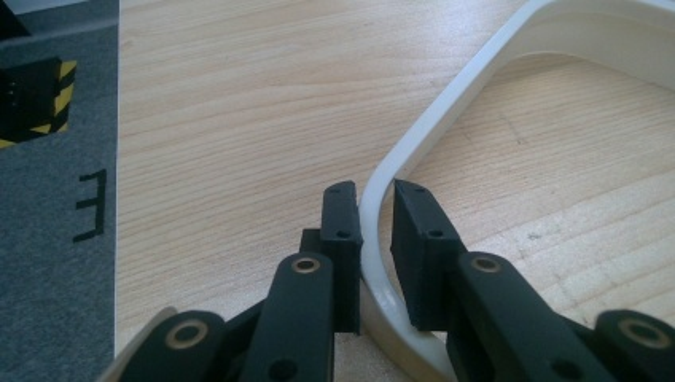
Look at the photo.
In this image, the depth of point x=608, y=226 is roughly 0.126 metres.
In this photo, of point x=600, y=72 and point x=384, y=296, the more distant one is point x=600, y=72.
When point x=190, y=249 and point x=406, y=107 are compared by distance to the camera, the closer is point x=190, y=249.
